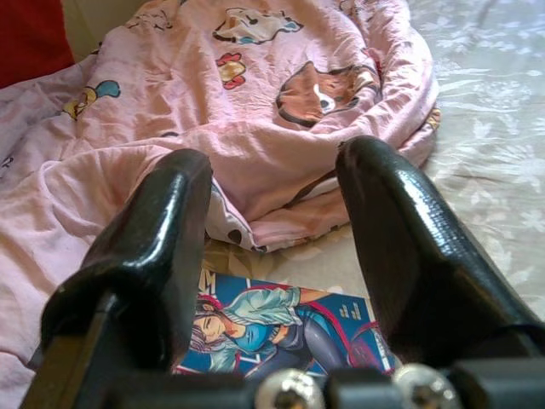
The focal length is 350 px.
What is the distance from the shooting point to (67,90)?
0.617 meters

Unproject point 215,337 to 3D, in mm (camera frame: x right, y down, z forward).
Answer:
(-52, 125, 310)

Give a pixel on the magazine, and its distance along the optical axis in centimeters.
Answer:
(281,328), 31.1 centimeters

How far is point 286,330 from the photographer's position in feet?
1.015

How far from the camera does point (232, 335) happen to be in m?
0.311

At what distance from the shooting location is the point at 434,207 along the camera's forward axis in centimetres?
6.4

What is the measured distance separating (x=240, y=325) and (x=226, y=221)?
10.1 cm

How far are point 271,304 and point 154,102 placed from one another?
1.332 ft

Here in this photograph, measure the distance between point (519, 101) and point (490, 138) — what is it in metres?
0.117

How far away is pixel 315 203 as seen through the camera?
38.5 centimetres

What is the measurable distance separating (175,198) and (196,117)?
0.492 meters

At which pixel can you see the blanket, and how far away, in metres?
(281, 110), 0.526 metres

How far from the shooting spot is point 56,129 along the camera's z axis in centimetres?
53.5

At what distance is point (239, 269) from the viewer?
36.4 cm

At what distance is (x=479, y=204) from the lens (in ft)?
1.318

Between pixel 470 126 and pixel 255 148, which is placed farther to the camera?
pixel 470 126

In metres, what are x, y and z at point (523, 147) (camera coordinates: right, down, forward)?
(0.346, -0.074, 0.460)

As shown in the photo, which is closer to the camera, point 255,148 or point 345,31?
point 255,148

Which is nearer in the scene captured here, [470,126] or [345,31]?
[470,126]
